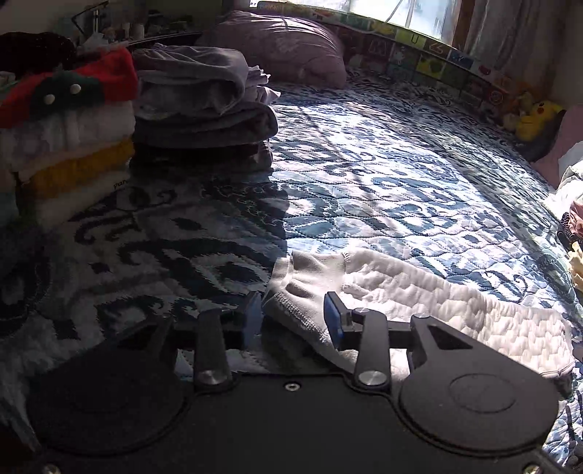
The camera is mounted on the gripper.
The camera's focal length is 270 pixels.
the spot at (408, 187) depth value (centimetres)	49.0
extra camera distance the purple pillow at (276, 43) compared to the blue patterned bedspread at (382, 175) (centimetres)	40.2
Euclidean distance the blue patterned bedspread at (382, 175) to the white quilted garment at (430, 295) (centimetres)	29.7
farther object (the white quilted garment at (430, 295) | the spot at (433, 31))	spot at (433, 31)
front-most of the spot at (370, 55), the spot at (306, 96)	spot at (306, 96)
